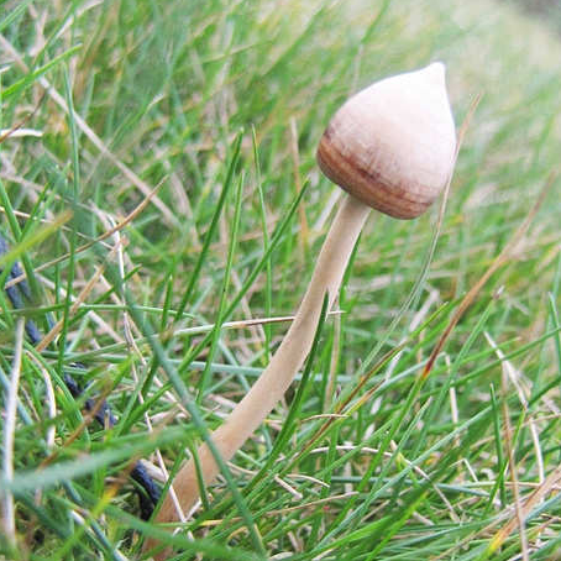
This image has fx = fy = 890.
the mushroom length estimate: 5 centimeters
distance the mushroom stem at pixel (273,370) to the mushroom at pixel (370,174): 2 centimeters
